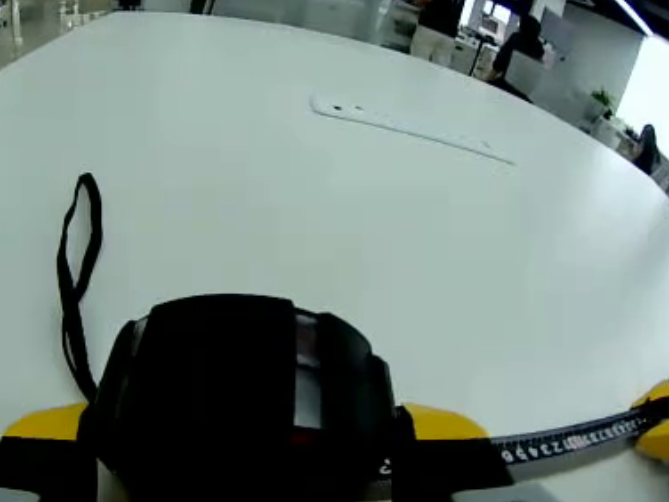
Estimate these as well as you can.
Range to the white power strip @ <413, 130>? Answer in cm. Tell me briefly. Roughly 44.2 centimeters from the viewpoint.
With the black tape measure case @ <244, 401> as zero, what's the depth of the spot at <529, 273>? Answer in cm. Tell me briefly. Estimated 21.9 centimeters.
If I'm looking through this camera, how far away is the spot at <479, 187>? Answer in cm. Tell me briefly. The spot at <479, 187> sits about 37.6 centimeters away.
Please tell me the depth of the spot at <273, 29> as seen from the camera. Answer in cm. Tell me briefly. Depth: 75.3 centimeters.
